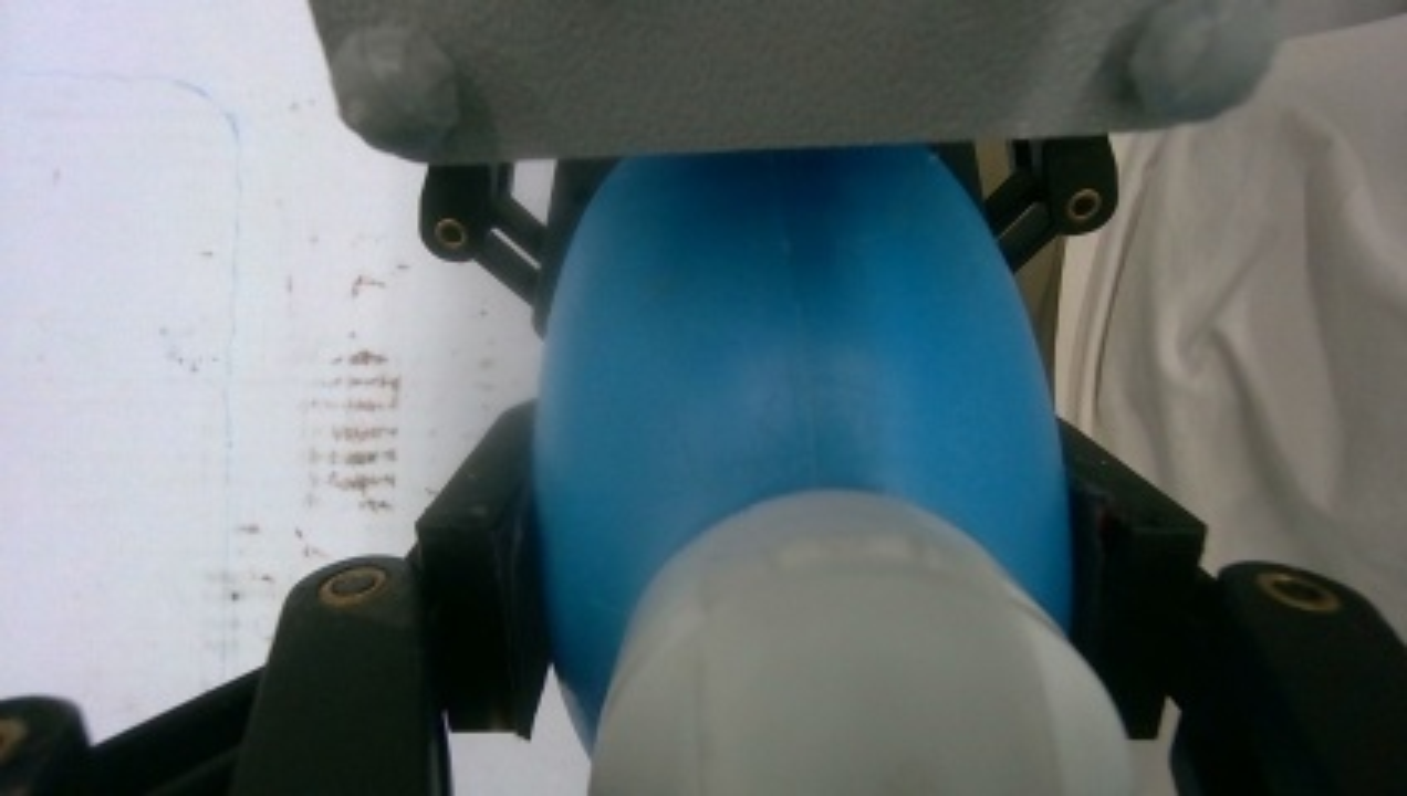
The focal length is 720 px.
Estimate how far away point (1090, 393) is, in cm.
41.1
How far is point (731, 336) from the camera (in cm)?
7.0
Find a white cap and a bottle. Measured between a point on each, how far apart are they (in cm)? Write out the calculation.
White cap: at (847, 661), depth ≈ 5.1 cm
Bottle: at (798, 412), depth ≈ 6.7 cm
Gap in the image plane ≈ 1.7 cm
Depth gap = 6.7 - 5.1 = 1.6 cm
Total distance = √(gap in the image plane² + depth gap²) = √(1.7² + 1.6²) = 2.3 cm
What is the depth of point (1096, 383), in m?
0.41
